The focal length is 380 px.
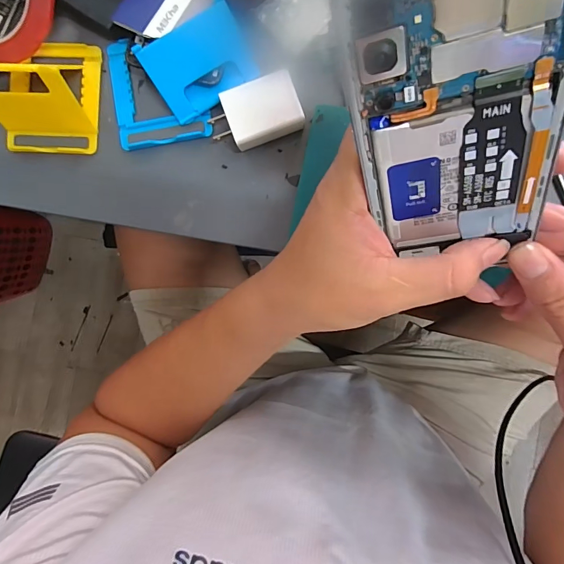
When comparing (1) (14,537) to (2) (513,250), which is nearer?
(2) (513,250)

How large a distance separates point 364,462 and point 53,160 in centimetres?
34.1

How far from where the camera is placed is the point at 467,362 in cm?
51.8

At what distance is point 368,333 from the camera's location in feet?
3.28

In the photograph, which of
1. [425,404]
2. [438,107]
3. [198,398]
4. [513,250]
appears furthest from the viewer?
[425,404]

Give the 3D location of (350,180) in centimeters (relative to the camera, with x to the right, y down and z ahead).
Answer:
(3.2, -4.9, 17.0)

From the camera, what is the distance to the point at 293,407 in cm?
38.2

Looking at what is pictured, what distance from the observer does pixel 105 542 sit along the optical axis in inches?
9.22

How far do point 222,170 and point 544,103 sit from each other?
0.20 metres

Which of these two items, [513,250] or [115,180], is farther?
[115,180]

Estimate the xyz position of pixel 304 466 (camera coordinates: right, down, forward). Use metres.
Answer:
(0.017, 0.133, 0.308)

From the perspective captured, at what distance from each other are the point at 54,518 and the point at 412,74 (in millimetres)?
312

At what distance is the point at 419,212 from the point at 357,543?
207 millimetres

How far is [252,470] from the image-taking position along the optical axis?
293 mm

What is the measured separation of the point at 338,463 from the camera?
32.2 cm

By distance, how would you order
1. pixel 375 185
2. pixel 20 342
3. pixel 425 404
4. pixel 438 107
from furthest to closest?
pixel 20 342
pixel 425 404
pixel 375 185
pixel 438 107

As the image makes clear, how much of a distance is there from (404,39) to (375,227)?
0.09m

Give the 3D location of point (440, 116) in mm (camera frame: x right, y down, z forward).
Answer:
(61, -65, 139)

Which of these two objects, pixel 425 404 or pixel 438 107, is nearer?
pixel 438 107

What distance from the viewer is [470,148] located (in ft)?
0.49

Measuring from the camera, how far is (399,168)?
0.523 ft

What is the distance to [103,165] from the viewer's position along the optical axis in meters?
0.28

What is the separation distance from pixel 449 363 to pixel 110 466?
41.8cm
